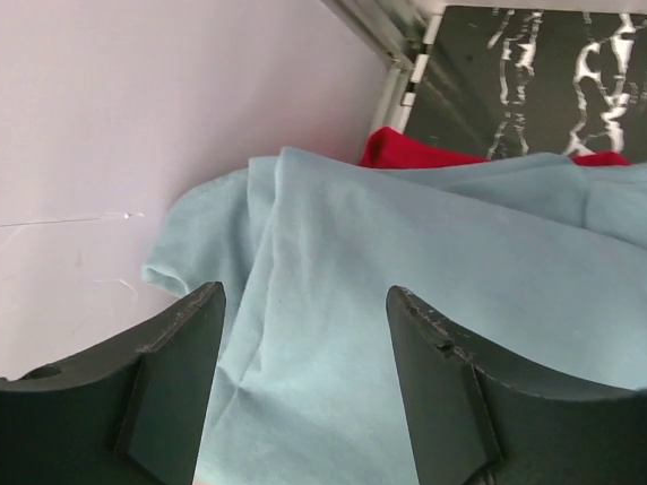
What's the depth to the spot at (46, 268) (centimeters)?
About 19.9 cm

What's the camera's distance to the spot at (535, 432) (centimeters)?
About 5.5 cm

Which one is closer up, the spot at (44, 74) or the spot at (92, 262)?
The spot at (44, 74)

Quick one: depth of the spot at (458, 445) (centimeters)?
About 8.3 cm

